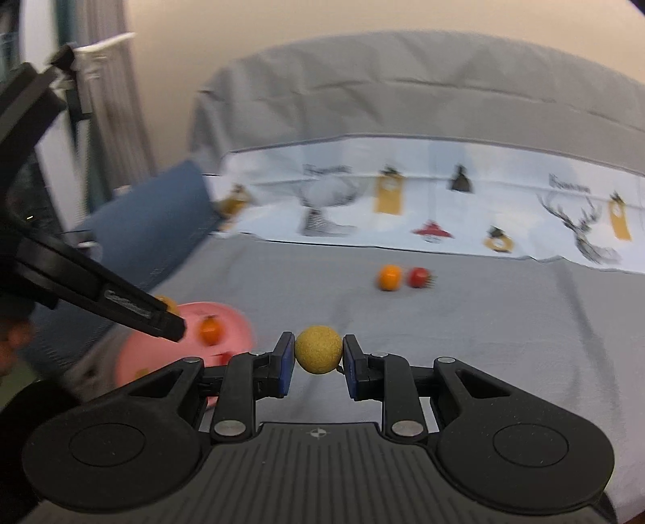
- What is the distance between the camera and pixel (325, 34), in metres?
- The depth is 0.631 metres.
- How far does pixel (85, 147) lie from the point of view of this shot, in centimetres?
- Roughly 62.9 centimetres.
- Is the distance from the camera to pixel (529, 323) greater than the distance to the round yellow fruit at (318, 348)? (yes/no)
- Yes
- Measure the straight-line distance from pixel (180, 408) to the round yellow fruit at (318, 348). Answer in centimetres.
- That's roughly 7.5 centimetres.
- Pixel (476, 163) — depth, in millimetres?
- It's 589 millimetres away.
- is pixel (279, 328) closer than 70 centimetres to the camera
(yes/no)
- Yes
